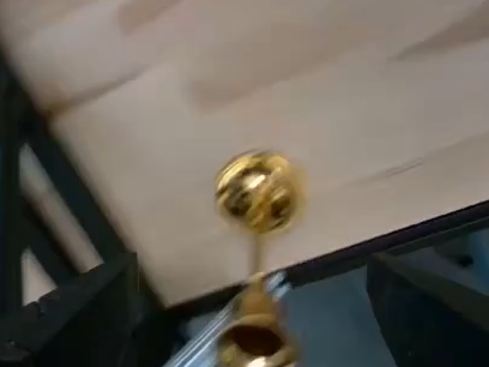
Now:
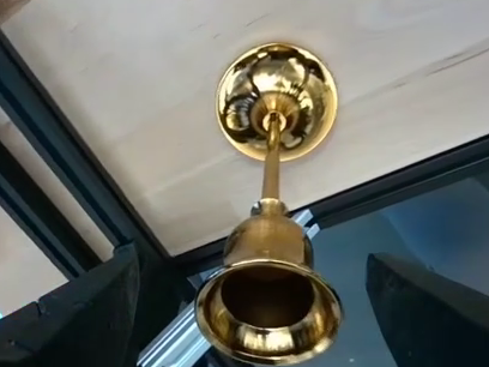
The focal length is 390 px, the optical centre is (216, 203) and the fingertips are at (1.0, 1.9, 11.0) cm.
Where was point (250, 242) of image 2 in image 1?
[246, 308]
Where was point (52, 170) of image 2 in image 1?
[78, 233]
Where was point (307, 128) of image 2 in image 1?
[284, 211]
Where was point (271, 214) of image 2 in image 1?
[259, 289]
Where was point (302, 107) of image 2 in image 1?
[281, 197]
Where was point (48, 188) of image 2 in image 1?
[72, 247]
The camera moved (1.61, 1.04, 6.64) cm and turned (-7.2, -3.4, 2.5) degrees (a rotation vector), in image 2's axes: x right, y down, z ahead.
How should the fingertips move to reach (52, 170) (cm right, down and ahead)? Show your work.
In image 1: (78, 233)
Lens distortion: small
With the camera's turn undone = (78, 233) rotated by (7.2, 3.4, -2.5) degrees = (104, 189)
Shift in x = 104 - 52 = 52 px
Pixels from centre = 104 - 216 = -112 px
Depth = (focal length * move right - pixels from centre * move ahead) / shift = (390 * 1.61 - (-112) * 6.64) / 52 = (627.9 - (-743.68)) / 52 = 1371.58 / 52 = 26.4 cm
Right of the camera = (x - centre x) * depth / focal length = (52 - 216) * 26.4 / 390 = -11.1 cm
Down from the camera = (y - centre y) * depth / focal length = (170 - 203) * 26.4 / 390 = -2.2 cm
From the fingertips = (right, down, depth) - fingertips = (-11.1, -2.2, 26.4) - (1.0, 1.9, 11.0) = (-12.1, -4.1, 15.4) cm
If I closed now, would that point be between the fingertips? no
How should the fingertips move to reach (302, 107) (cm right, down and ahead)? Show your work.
In image 1: (281, 197)
Lens distortion: small
With the camera's turn undone = (281, 197) rotated by (7.2, 3.4, -2.5) degrees = (304, 144)
Shift in y = 144 - 107 = 37 px
Pixels from centre = 144 - 203 = -59 px
Depth = (focal length * move down - pixels from centre * move ahead) / shift = (390 * 1.04 - (-59) * 6.64) / 37 = (405.6 - (-391.76)) / 37 = 797.36 / 37 = 21.6 cm
Right of the camera = (x - centre x) * depth / focal length = (302 - 216) * 21.6 / 390 = 4.8 cm
Down from the camera = (y - centre y) * depth / focal length = (107 - 203) * 21.6 / 390 = -5.3 cm
From the fingertips = (right, down, depth) - fingertips = (4.8, -5.3, 21.6) - (1.0, 1.9, 11.0) = (3.8, -7.2, 10.6) cm
If I closed now, would that point be between the fingertips? no
